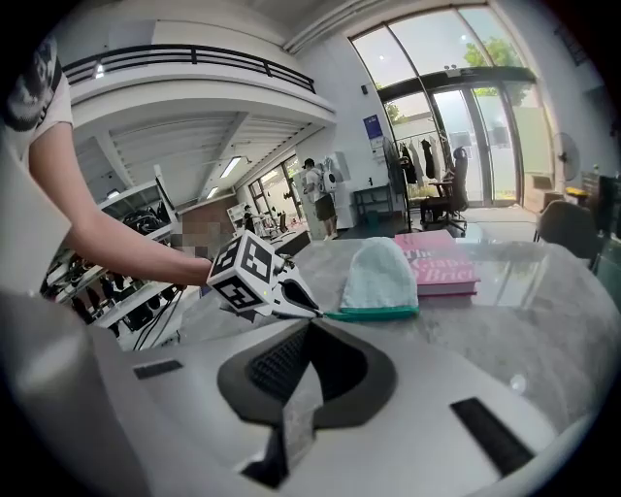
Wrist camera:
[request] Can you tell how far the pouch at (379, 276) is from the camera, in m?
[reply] 0.27
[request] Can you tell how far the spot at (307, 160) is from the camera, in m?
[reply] 2.56
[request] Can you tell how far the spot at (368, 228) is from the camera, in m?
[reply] 2.71
